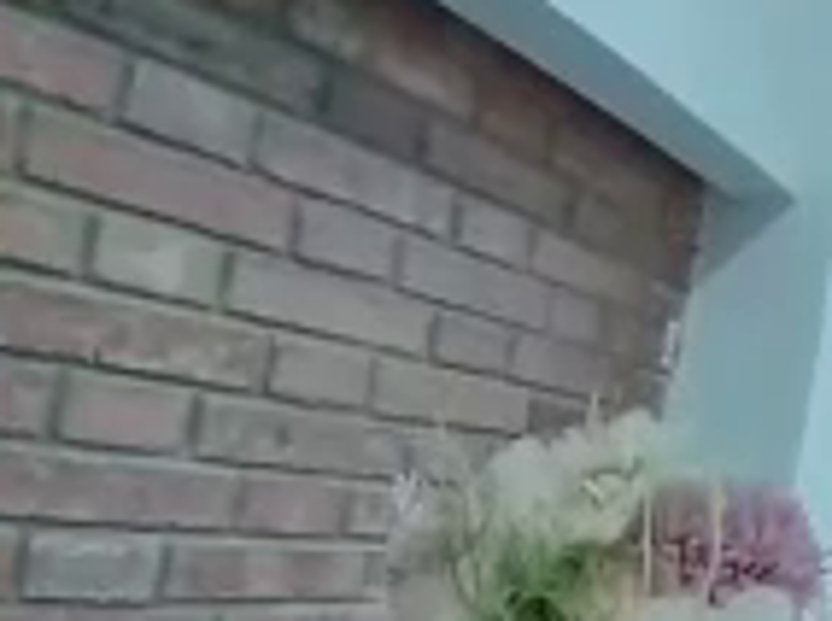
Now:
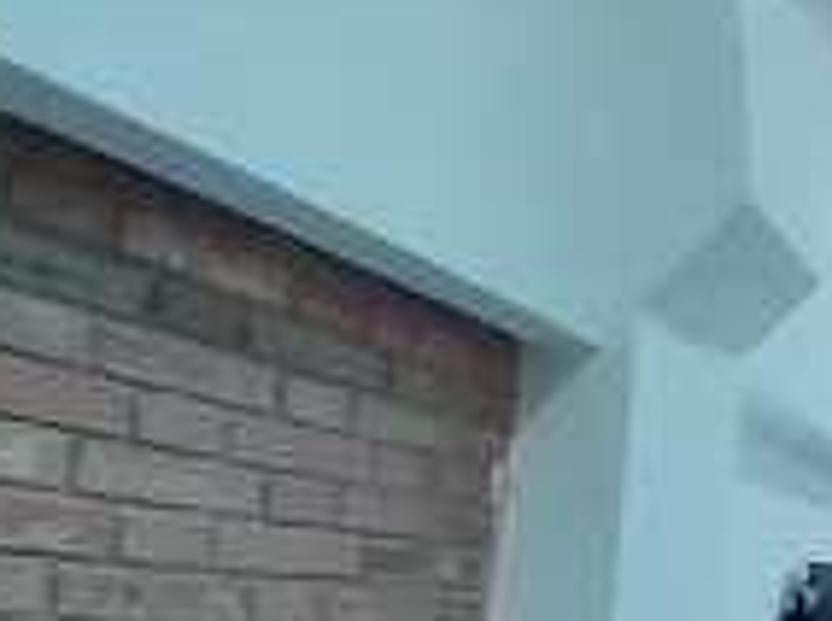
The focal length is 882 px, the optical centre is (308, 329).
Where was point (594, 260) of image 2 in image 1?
[801, 97]
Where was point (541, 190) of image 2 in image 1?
[751, 11]
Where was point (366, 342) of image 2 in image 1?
[549, 168]
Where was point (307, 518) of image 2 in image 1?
[476, 363]
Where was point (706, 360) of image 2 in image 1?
out of view
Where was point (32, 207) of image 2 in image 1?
out of view
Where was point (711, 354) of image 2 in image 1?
out of view
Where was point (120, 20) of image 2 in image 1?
out of view
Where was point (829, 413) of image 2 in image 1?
out of view
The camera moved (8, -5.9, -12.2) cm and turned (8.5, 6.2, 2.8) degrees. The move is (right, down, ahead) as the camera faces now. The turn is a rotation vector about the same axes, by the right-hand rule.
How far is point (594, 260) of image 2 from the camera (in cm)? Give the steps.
Match in image 1: (801, 97)
Lens distortion: too large to triangulate
Estimated depth ≈ 123.6 cm
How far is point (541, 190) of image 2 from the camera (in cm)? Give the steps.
Match in image 1: (751, 11)
Lens distortion: too large to triangulate
Estimated depth ≈ 114.3 cm
